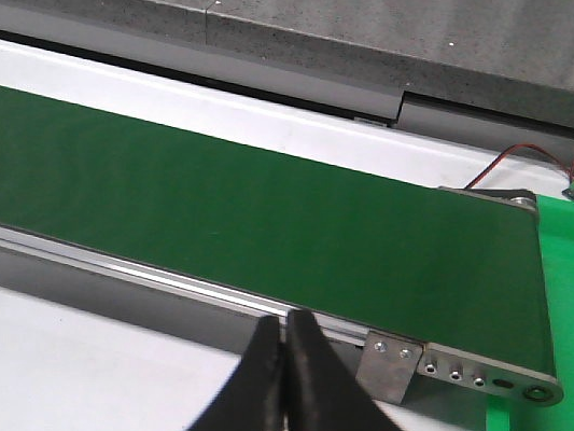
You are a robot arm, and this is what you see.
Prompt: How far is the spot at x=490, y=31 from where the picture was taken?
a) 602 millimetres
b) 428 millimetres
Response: a) 602 millimetres

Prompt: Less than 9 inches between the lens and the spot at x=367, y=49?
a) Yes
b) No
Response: b) No

